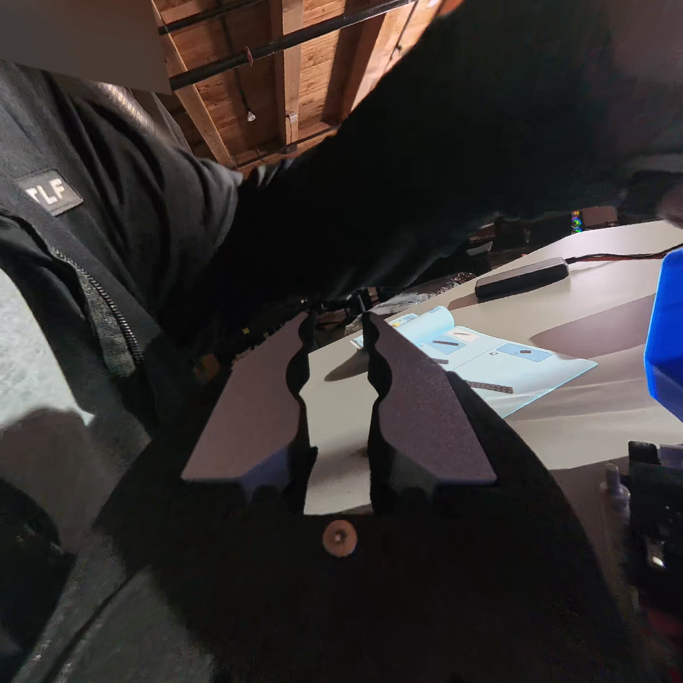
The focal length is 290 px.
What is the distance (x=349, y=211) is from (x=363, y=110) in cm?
5.1

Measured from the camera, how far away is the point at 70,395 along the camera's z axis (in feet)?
0.485

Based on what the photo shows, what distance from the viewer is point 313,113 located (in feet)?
16.285

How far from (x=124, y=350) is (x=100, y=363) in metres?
0.015

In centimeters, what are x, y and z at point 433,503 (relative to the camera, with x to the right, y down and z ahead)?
(2.1, 3.7, 6.5)

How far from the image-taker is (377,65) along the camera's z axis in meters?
4.022

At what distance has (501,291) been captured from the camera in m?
0.478

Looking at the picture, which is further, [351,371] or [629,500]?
[351,371]

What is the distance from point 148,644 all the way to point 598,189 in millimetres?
190

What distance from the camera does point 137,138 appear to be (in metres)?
0.242

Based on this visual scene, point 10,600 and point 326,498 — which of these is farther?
point 326,498

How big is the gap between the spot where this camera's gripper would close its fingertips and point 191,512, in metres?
0.111

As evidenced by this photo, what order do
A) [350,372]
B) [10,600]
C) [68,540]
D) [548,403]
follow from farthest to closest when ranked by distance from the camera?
[350,372], [548,403], [68,540], [10,600]

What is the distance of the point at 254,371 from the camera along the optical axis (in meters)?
0.094

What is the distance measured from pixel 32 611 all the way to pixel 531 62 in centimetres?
27.2

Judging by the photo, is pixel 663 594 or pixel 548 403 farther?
pixel 548 403

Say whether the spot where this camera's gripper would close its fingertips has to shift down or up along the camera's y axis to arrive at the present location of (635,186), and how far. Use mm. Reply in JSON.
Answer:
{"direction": "up", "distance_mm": 46}

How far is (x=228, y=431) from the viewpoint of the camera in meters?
0.074

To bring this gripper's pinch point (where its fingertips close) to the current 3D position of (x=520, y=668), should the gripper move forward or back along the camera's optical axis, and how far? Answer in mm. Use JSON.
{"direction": "back", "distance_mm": 115}

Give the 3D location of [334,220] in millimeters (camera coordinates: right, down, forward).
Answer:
(-4, -82, 193)

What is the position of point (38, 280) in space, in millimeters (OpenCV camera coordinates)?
(-154, -31, 145)

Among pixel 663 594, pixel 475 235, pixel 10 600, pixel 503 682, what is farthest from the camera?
pixel 475 235

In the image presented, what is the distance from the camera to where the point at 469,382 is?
11.31 inches

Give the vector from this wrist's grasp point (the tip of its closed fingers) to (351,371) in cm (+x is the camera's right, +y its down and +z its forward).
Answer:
(1.7, 6.1, 28.4)

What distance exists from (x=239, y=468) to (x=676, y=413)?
20.3cm

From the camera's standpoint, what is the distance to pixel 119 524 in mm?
55

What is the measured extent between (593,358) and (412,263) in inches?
7.44
